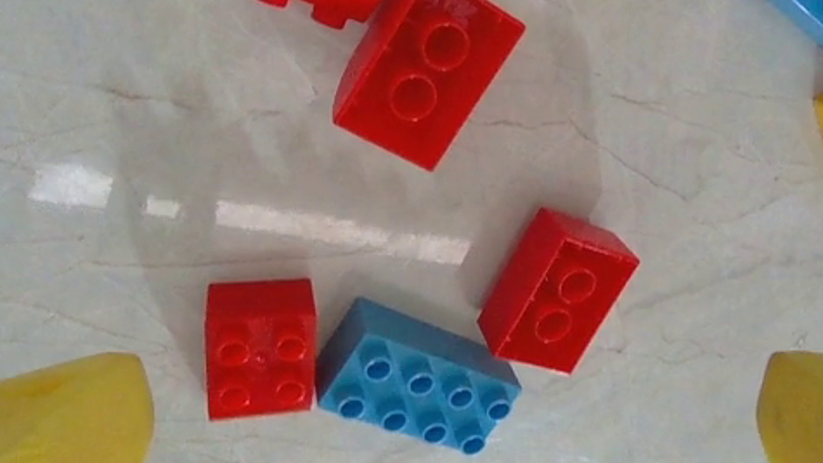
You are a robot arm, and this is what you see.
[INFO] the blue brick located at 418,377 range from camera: 8.4 inches
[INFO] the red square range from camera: 7.8 inches
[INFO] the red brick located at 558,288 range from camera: 8.5 inches
